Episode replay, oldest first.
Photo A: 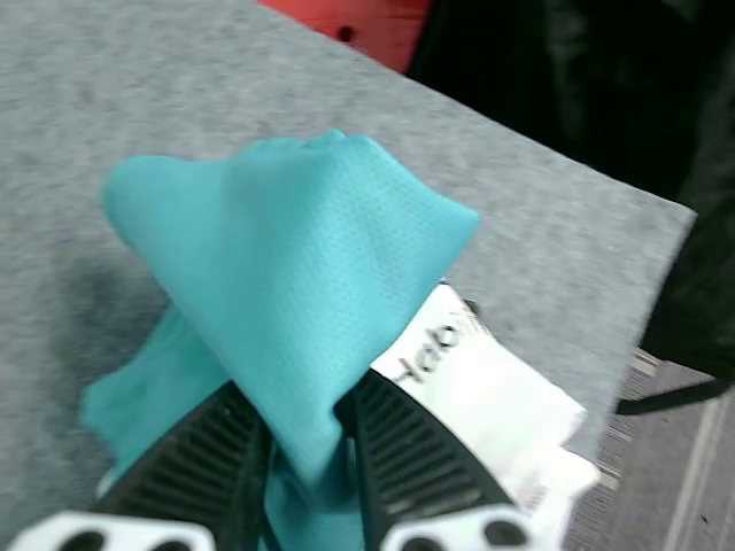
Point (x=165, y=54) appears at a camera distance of 349 millimeters.
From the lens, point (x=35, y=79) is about 343 millimeters away.
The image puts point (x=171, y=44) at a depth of 351 millimeters.
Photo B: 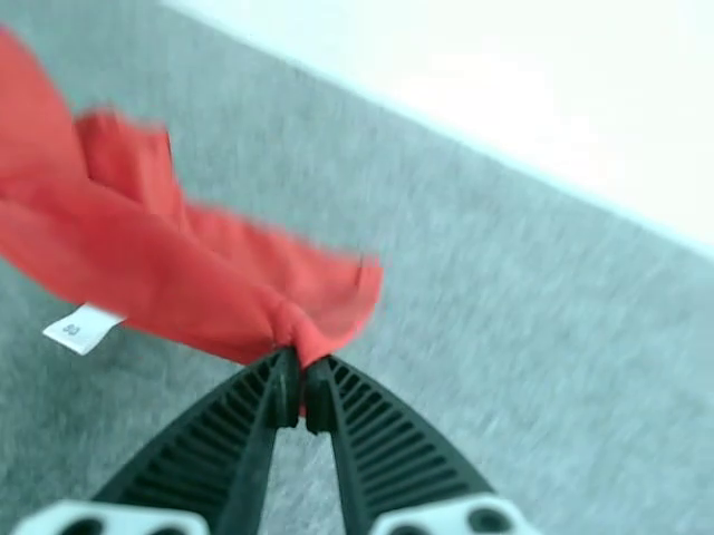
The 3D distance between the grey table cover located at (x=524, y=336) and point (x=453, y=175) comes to 171 millimeters.
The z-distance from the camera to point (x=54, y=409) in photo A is 298 millimeters.
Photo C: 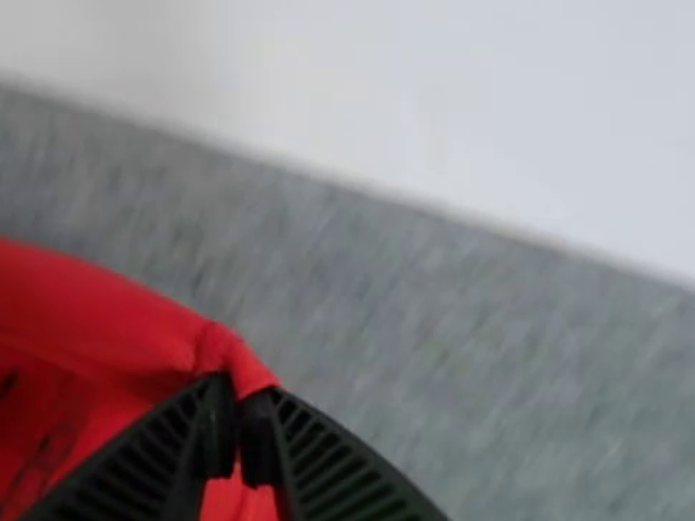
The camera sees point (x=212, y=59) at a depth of 330 millimeters.
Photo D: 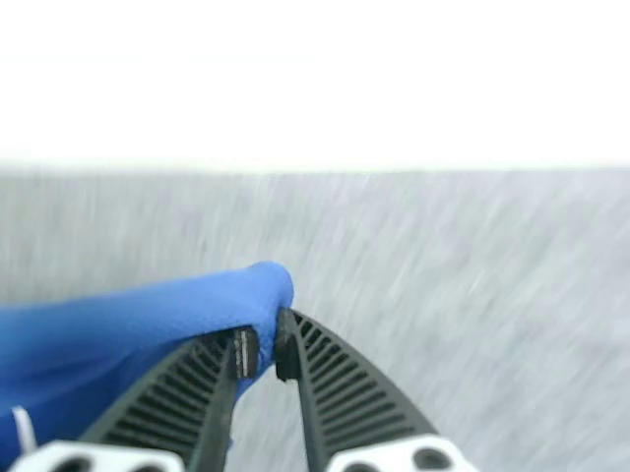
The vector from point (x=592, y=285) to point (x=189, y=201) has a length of 327 millimeters.
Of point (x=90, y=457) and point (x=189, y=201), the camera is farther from point (x=189, y=201).
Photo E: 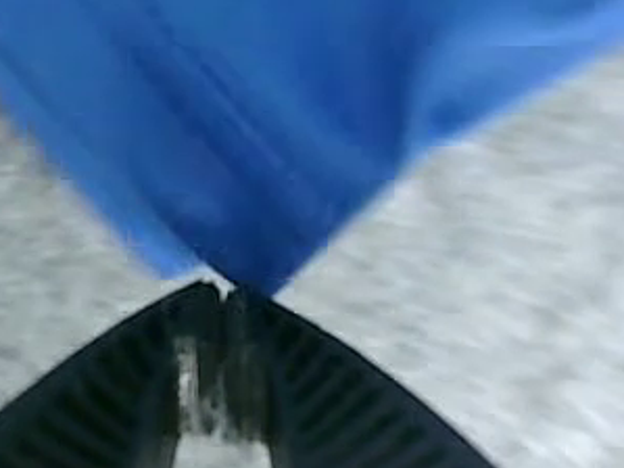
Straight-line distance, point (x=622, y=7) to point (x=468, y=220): 39 millimeters.
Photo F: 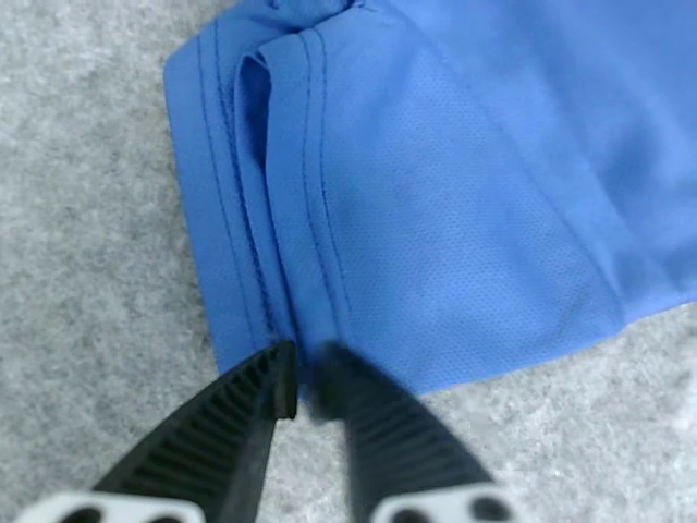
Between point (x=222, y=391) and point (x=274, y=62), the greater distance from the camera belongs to point (x=274, y=62).
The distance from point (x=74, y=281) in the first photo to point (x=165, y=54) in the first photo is 160 millimeters.
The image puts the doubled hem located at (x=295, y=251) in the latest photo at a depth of 132 millimeters.
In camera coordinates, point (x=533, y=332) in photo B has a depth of 393 millimeters.
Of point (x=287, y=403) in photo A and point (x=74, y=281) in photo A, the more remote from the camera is point (x=74, y=281) in photo A.
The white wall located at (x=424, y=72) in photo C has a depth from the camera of 319 millimeters.
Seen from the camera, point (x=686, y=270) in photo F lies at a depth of 153 millimeters.
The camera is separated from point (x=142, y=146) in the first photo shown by 335 millimeters.
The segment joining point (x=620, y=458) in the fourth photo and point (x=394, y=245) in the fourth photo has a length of 193 millimeters.
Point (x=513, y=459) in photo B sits 334 millimeters from the camera.
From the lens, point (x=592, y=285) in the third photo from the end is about 322 millimeters away.
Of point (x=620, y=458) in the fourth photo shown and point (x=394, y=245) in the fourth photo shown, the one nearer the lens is point (x=620, y=458) in the fourth photo shown.
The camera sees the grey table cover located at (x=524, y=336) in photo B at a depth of 390 millimeters.
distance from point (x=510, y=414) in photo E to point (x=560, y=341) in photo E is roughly 15 millimeters
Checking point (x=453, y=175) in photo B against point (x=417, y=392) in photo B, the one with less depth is point (x=417, y=392) in photo B.
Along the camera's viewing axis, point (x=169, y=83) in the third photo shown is 343 millimeters out.
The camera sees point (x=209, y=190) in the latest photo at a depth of 133 millimeters.
